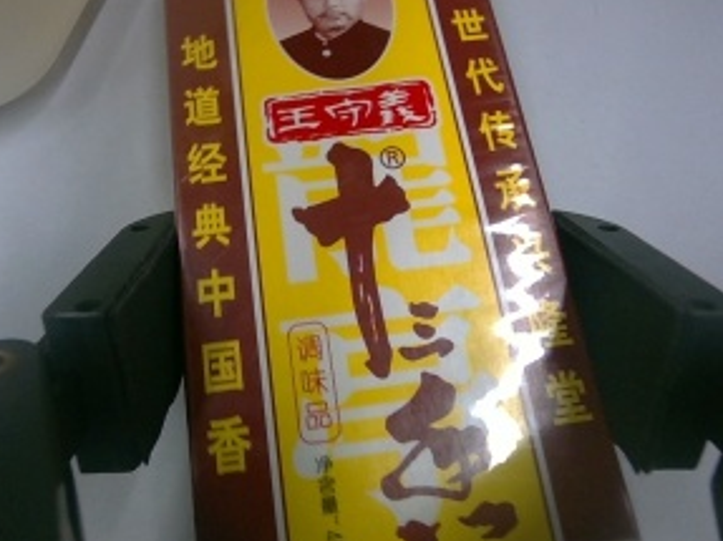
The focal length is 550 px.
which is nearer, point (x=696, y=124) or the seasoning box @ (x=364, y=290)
seasoning box @ (x=364, y=290)
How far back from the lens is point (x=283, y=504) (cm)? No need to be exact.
7
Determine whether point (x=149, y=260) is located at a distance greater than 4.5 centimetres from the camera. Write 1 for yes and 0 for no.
1
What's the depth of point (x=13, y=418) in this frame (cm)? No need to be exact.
5
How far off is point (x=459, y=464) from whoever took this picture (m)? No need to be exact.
0.07
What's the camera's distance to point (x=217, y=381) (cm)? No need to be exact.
7
